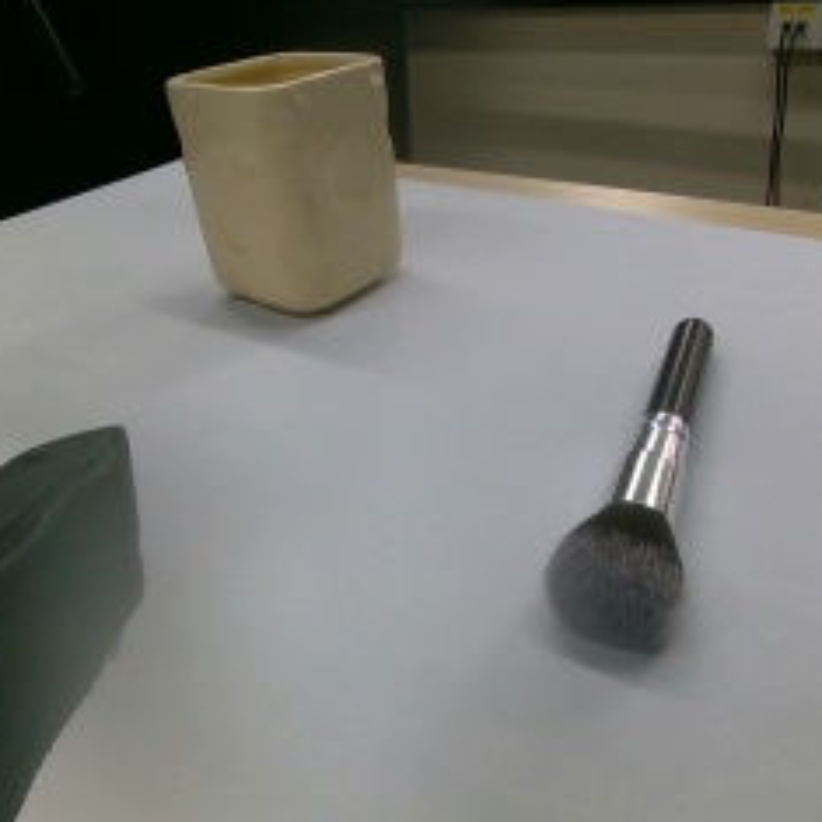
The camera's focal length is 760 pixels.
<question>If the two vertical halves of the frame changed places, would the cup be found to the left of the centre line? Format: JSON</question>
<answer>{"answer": "no"}</answer>
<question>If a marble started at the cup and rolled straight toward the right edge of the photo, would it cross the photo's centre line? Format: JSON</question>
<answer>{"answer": "yes"}</answer>
